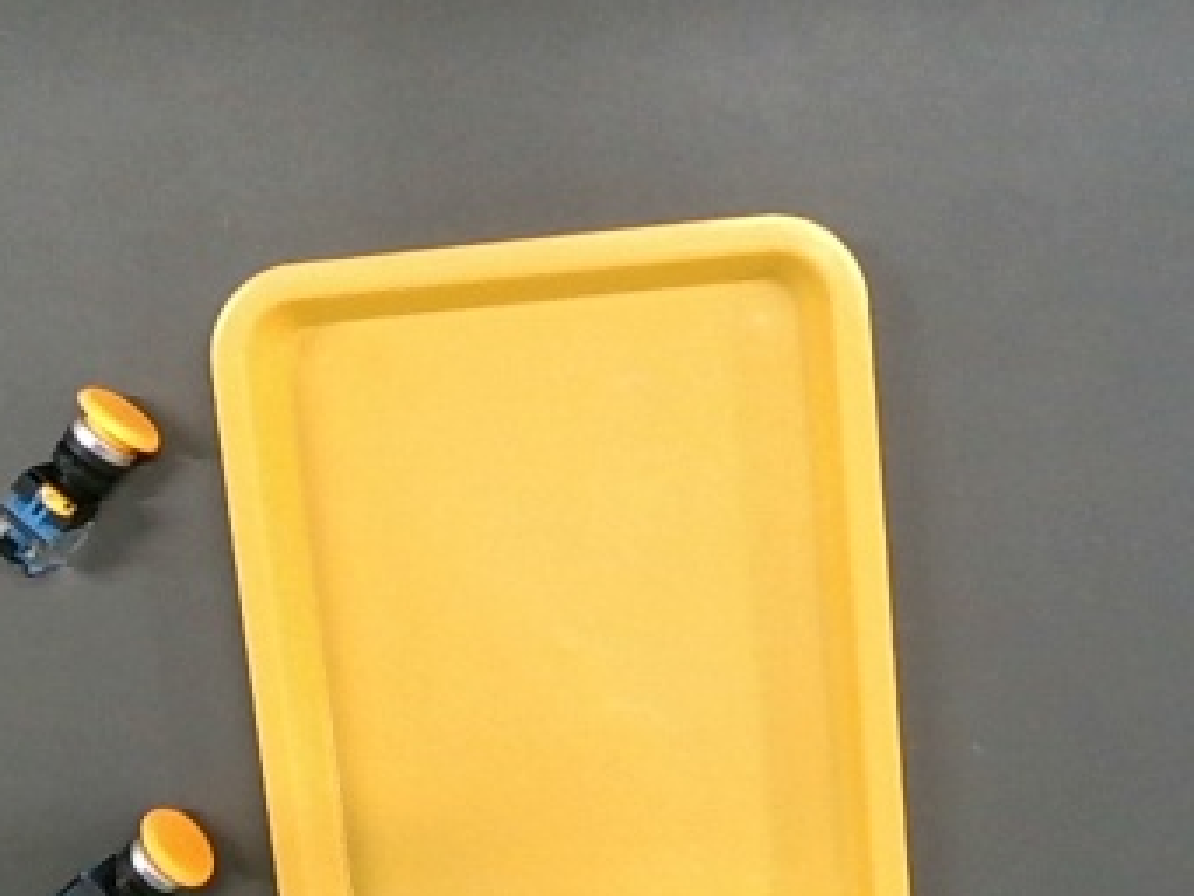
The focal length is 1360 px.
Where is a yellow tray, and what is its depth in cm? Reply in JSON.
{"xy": [575, 635], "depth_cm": 58.5}
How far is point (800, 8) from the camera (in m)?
0.551
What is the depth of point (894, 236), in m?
0.558
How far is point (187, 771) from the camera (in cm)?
60.3
